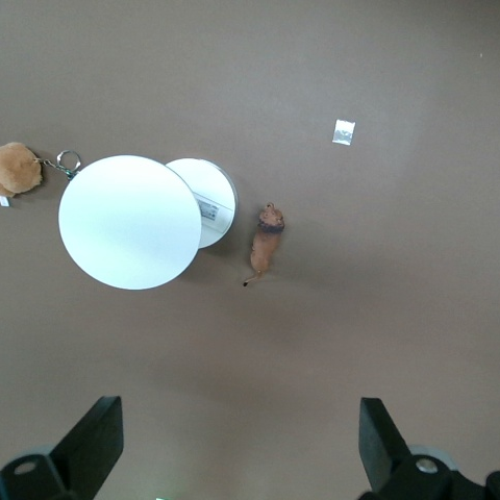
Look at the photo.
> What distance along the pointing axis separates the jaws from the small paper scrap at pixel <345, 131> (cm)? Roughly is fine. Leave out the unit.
38
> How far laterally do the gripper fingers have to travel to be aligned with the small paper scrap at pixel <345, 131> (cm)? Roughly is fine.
11 to the right
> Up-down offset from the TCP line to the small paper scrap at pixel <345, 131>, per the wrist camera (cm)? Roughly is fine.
19 up
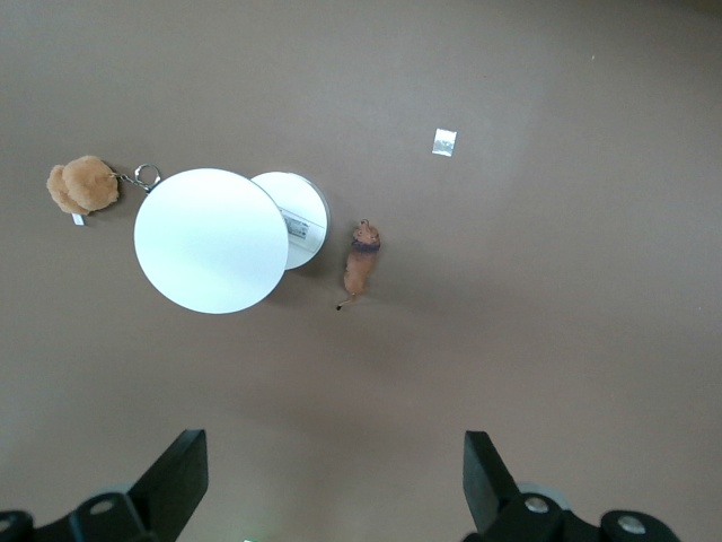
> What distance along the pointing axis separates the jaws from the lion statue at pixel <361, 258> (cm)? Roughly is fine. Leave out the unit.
35
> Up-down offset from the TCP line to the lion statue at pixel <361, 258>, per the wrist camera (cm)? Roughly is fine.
5 up
